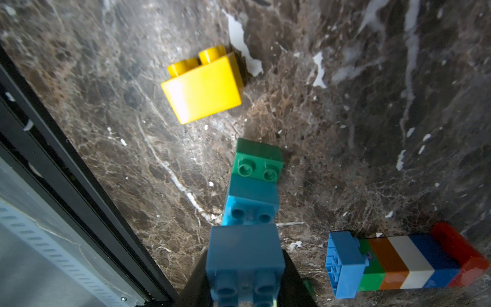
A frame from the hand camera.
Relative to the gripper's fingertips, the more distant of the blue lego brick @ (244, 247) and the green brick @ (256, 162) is the green brick.
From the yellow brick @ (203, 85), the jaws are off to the right as seen in the photo.
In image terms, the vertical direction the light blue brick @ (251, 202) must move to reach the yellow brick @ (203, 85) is up.
